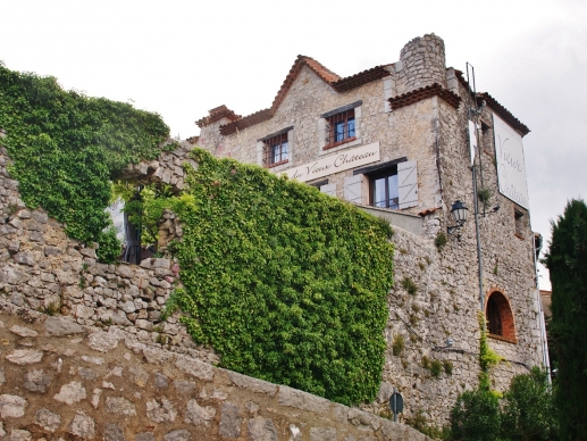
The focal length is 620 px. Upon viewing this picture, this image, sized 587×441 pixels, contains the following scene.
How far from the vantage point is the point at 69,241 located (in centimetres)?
802

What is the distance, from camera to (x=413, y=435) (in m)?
5.60

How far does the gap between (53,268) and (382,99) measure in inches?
442

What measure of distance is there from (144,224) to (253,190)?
196cm

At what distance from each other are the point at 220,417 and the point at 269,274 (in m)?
5.60

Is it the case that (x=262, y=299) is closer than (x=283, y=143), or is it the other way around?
(x=262, y=299)

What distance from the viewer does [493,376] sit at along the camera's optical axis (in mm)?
14875

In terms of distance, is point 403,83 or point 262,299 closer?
point 262,299

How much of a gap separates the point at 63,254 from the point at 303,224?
14.4 feet

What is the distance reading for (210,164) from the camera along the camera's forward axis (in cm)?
983

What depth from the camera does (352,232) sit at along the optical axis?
11.9 meters

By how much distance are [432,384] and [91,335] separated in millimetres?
9901

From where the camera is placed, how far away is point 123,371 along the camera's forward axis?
399 centimetres

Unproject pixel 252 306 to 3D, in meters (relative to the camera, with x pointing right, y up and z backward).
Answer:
(-0.62, -1.30, -9.44)

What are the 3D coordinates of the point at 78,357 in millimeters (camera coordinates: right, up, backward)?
(-1346, -858, -3866)

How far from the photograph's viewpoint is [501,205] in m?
17.8

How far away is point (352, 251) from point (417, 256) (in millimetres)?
2459

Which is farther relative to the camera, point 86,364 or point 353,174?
point 353,174

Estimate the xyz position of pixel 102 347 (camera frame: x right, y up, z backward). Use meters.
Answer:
(-1.23, -0.82, -3.98)

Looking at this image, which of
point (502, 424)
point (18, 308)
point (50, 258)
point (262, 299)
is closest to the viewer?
point (18, 308)

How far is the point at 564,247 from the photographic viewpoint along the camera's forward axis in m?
12.4

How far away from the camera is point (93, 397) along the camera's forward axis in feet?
12.6

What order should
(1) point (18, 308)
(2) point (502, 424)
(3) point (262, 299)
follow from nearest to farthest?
1. (1) point (18, 308)
2. (3) point (262, 299)
3. (2) point (502, 424)
